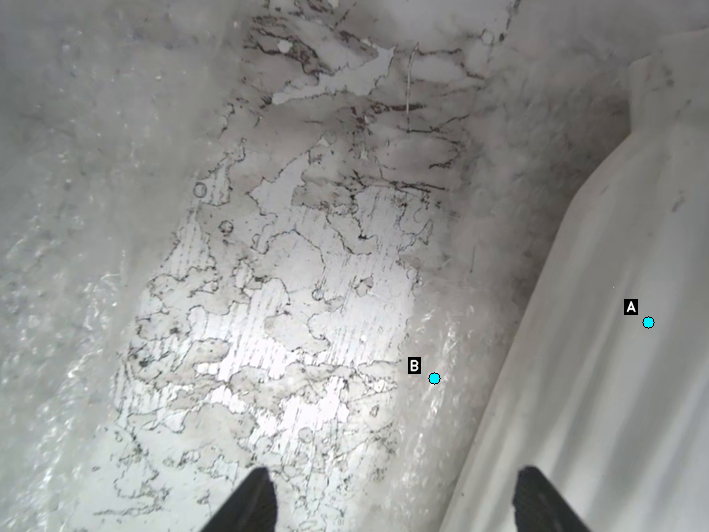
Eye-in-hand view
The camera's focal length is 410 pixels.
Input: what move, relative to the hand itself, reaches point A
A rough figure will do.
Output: Right: 7 centimeters / up: 2 centimeters / forward: 4 centimeters.
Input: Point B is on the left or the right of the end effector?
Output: Right.
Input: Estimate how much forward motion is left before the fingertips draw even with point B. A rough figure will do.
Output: 8 centimeters.
